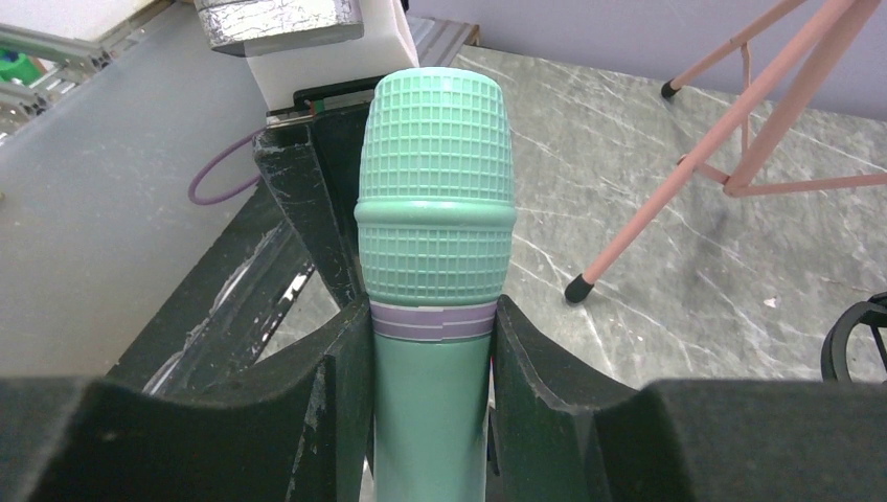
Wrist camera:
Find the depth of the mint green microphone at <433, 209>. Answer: 0.106 m.
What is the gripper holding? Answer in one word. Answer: microphone
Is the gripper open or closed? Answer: closed around an object
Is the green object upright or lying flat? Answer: upright
